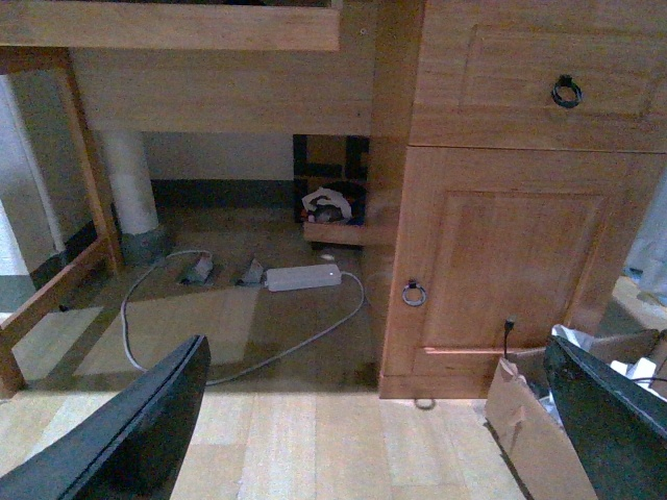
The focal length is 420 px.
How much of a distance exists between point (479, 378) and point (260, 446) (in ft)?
1.44

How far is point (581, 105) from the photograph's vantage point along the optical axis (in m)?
0.58

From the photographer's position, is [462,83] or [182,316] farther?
[182,316]

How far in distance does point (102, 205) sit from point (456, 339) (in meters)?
0.98

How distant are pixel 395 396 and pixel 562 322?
348 mm

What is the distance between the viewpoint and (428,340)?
776mm

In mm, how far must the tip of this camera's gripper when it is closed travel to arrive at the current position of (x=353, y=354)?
863

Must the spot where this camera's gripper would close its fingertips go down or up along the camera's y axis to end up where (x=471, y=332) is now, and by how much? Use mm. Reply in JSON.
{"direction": "down", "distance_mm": 123}

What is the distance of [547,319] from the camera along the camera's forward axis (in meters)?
0.76

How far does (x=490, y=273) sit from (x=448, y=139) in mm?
253

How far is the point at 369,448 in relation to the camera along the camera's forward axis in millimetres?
742

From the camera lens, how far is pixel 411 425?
0.78 m

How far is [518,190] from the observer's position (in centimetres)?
64.3

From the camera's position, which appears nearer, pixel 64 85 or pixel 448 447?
pixel 448 447

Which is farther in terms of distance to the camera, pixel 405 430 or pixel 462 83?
pixel 405 430

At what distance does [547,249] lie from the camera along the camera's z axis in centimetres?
69.9

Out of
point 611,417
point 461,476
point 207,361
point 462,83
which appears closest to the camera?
point 611,417

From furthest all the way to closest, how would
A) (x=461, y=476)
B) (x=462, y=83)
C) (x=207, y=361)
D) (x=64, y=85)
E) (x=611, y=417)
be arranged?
(x=64, y=85) > (x=461, y=476) > (x=462, y=83) > (x=207, y=361) > (x=611, y=417)

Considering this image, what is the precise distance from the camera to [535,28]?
1.741 feet

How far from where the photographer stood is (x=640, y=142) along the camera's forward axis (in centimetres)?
61.2

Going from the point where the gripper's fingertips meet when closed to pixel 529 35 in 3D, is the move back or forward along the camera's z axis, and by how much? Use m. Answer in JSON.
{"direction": "forward", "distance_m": 0.434}

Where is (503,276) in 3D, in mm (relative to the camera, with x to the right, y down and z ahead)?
(295, 38, 720)

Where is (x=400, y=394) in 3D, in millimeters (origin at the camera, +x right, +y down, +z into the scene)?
(135, 282, 838)

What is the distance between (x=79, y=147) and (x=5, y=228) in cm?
27.2

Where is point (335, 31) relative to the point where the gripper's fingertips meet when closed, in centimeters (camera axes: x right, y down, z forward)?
(-0.7, -27.5, 36.6)

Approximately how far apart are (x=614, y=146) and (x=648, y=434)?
2.232 feet

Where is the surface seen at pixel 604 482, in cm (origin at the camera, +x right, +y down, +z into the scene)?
(5.4, 4.6, 8.2)
